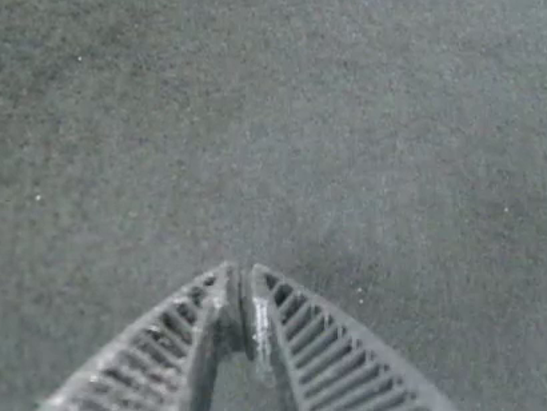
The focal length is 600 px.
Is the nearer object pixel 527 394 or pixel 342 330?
pixel 342 330

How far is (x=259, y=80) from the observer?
196 mm

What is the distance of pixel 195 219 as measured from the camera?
0.582 feet

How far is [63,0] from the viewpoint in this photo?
0.640 ft

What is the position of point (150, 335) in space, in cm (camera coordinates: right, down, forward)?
(-2.3, 2.4, 11.2)

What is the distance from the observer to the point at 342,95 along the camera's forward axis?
0.199m

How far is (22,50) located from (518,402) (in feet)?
0.596

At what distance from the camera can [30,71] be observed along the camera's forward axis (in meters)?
0.185

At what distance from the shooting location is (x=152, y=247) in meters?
0.173

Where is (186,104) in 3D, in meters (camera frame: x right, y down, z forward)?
(-0.027, -0.031, 0.189)

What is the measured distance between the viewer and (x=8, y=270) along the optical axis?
16.5 centimetres

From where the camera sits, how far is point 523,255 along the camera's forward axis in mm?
190

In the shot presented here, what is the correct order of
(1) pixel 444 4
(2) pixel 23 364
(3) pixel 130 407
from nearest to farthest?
(3) pixel 130 407 < (2) pixel 23 364 < (1) pixel 444 4

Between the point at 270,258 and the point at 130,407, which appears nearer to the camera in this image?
the point at 130,407

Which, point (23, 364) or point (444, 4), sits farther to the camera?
point (444, 4)

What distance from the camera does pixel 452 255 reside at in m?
0.186

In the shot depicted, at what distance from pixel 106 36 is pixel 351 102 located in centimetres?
8.0

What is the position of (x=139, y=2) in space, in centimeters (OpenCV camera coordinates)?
(-4.3, -6.6, 19.9)

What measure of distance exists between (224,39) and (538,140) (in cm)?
11.3

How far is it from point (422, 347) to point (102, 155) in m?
0.110

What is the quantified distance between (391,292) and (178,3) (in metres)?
0.116

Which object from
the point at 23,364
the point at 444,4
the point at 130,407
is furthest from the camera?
the point at 444,4

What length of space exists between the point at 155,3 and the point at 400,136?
91mm
